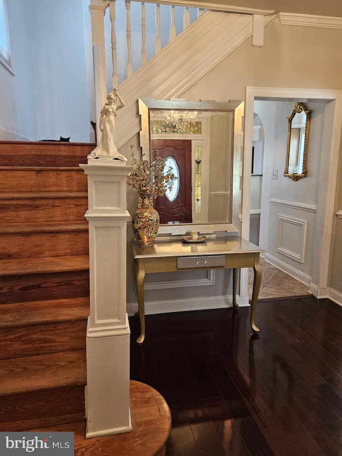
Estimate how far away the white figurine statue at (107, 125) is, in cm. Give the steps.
Edges: (115, 89), (109, 159)
Real size ~ 28.0 cm
Size in the image = sqrt((115 - 109)**2 + (159 - 89)**2) = 70 px
Focal length ~ 300 px
Depth = focal length * real size / size in the image = 300 * 28.0 / 70 = 120.0 cm
